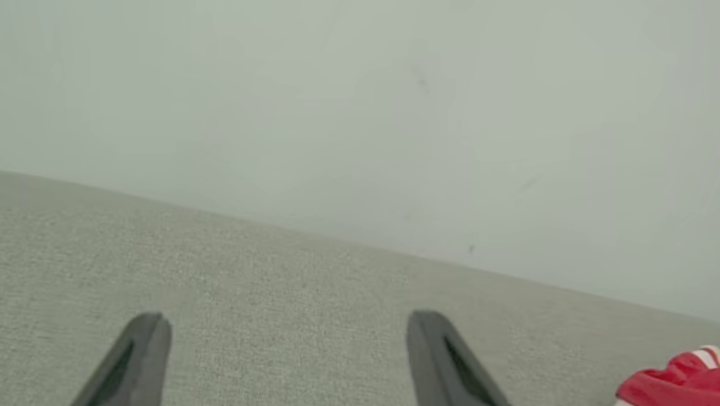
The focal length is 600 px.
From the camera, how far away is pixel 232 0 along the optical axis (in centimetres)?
62.0

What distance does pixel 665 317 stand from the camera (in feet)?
1.549

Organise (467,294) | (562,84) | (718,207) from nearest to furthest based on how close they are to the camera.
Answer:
(467,294) < (562,84) < (718,207)

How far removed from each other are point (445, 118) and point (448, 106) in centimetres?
1.4

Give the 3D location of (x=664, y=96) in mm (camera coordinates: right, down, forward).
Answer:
(328, -112, 716)

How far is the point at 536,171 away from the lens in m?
0.731

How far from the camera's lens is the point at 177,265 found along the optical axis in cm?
33.2

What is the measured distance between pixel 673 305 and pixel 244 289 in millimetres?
694

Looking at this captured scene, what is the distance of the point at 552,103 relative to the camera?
0.703 metres

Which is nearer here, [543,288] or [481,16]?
[543,288]

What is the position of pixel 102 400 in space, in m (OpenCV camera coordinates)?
(-0.036, 0.028, 0.078)

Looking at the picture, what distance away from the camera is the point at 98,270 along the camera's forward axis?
305 mm

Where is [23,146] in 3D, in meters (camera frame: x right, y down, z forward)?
(-0.381, -0.067, 0.646)

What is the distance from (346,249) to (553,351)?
147 millimetres

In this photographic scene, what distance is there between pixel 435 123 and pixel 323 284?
1.246ft

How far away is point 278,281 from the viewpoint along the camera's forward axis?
13.51 inches

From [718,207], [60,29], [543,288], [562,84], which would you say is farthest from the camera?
[718,207]

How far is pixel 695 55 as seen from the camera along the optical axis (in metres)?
0.702

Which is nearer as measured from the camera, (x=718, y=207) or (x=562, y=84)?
(x=562, y=84)

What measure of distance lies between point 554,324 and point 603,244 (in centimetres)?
42.4

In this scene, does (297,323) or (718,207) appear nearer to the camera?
(297,323)

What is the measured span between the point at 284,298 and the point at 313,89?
37.8 centimetres

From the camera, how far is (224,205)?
2.284 ft
